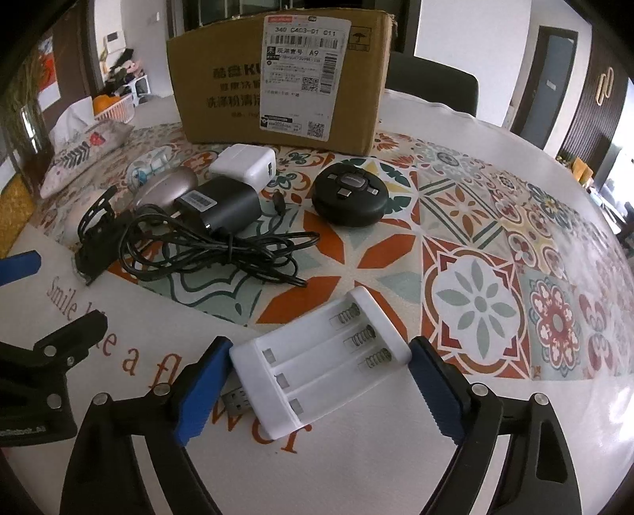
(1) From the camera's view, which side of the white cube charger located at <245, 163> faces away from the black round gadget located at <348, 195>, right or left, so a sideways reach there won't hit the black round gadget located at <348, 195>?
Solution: Left
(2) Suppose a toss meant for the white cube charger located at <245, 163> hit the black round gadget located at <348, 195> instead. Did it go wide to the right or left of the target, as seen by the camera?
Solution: Right
